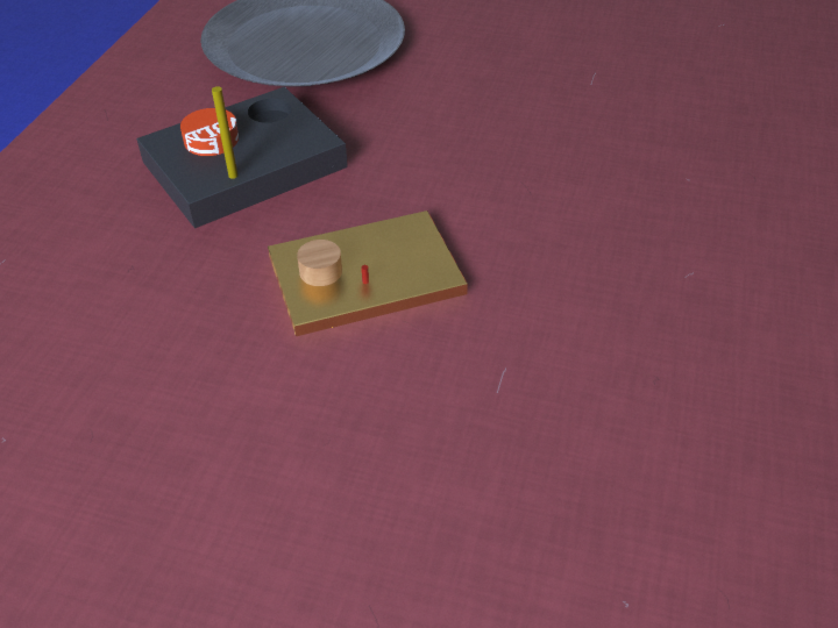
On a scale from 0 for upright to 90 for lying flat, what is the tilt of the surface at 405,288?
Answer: ~90°
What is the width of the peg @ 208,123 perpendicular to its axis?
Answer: ~0.037 meters
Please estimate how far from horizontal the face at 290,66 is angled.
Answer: ~0°
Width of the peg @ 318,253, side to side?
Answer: ~0.026 meters
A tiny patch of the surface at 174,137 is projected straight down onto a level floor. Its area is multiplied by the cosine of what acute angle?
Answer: ~0°
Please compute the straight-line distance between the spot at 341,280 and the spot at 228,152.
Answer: ~0.119 meters
